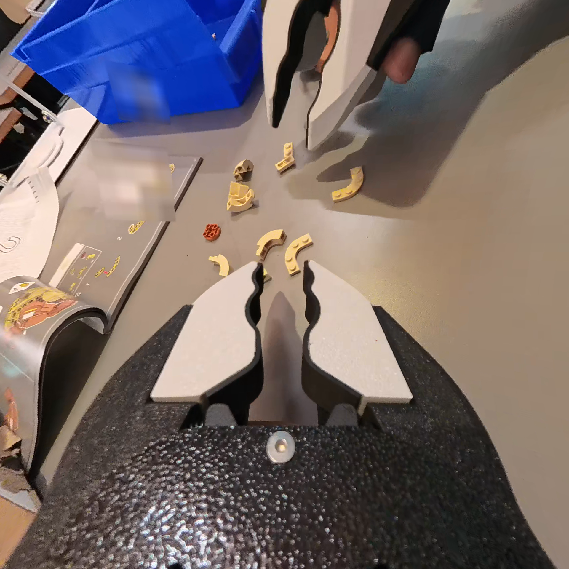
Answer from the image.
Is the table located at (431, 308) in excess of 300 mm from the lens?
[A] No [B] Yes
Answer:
[A]
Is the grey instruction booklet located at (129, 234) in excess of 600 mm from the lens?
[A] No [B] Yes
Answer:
[A]
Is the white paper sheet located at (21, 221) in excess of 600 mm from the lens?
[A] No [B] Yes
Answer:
[A]
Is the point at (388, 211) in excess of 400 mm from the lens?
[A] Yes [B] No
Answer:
[B]
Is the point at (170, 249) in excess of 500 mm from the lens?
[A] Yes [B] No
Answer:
[B]
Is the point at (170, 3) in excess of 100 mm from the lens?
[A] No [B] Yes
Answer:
[B]
